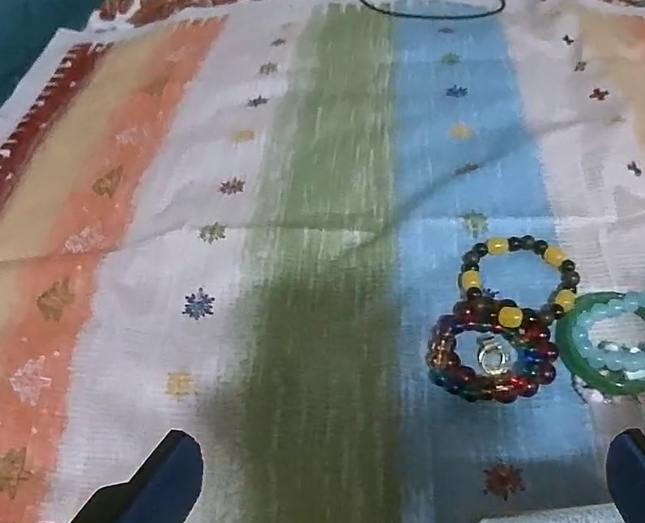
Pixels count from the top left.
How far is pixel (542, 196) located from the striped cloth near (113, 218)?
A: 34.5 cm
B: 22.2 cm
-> A
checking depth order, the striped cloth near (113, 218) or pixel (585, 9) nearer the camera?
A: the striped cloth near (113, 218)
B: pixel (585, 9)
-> A
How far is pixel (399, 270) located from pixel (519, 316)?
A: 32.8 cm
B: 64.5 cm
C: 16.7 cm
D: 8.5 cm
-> D
